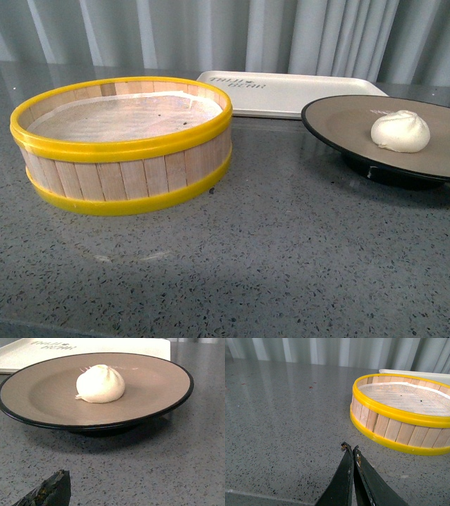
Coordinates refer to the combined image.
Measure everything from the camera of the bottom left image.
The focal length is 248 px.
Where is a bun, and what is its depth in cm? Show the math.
Pixel: (100, 383)
Edges: (76, 384), (125, 384)
Span in pixels = 125 - 76 = 49 px
Real span ≈ 5.8 cm
Distance = focal length · real span / span in pixels = 248 · 5.8 / 49 = 29.4 cm
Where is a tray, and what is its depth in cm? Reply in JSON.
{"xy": [22, 354], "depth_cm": 55.5}
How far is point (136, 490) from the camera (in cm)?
20.8
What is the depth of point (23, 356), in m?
0.537
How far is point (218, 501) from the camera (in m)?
0.198
